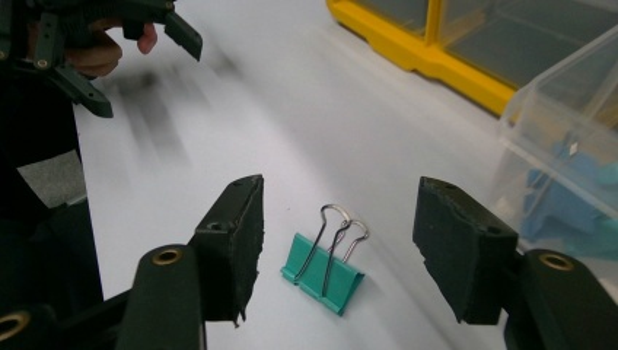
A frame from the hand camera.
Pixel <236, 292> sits 71 mm from the camera.
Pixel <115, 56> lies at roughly 303 mm from the camera.
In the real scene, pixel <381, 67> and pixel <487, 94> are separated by 99 mm, point to point.
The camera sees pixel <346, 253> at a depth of 192 mm.
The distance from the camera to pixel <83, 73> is 305 mm.
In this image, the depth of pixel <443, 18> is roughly 227 mm.
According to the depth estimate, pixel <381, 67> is 286 mm from the camera.
